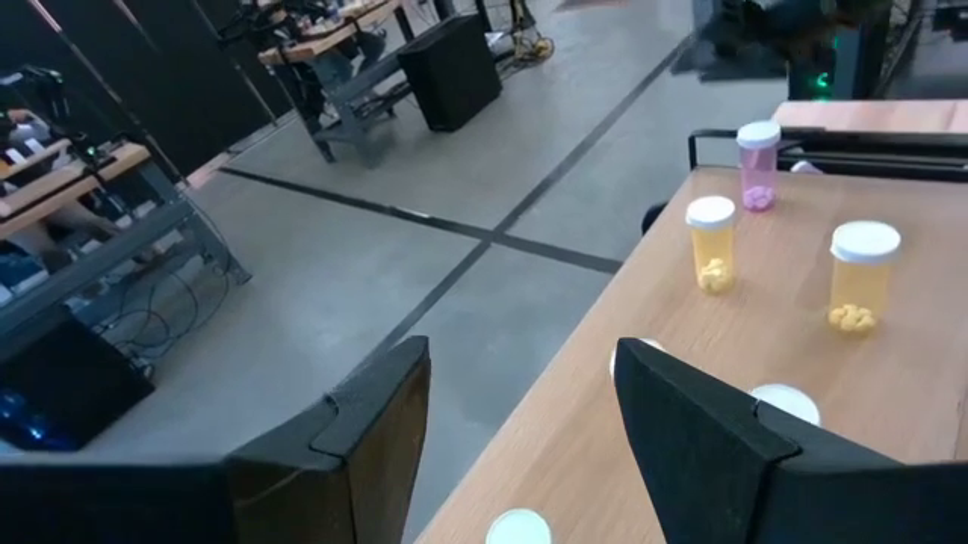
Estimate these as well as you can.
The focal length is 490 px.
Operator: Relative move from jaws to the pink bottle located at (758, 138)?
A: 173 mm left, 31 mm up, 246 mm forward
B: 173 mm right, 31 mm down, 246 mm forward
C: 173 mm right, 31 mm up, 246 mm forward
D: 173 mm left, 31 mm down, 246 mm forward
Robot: C
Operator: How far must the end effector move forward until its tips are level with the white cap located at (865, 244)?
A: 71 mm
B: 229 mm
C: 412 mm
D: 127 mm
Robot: D
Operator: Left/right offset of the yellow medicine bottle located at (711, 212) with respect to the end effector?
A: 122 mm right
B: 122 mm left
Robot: A
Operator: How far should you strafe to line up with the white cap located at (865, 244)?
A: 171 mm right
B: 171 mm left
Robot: A
